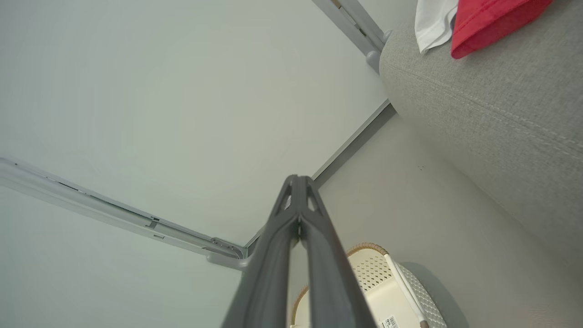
From the viewpoint of this shot, is the point at [385, 219] under 0.4 m away? Yes or no?
No
Can you tell me which is farther away, the point at [384, 244] or the point at [287, 171]?
The point at [287, 171], I'd say.
How far does the point at [526, 231] lie from the point of view of this shot?
0.371 m.
Work out how far the point at [430, 66] is from the camera's viewpoint.
About 0.285 m from the camera.
Please compare the point at [88, 40] and the point at [494, 259] and say which is nearer to the camera.
The point at [494, 259] is nearer.
